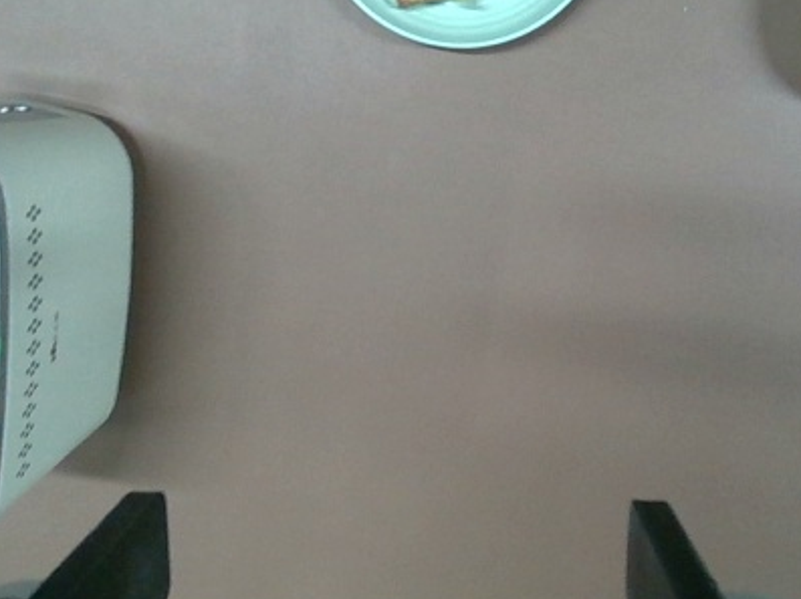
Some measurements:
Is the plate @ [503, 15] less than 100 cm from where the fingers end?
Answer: Yes.
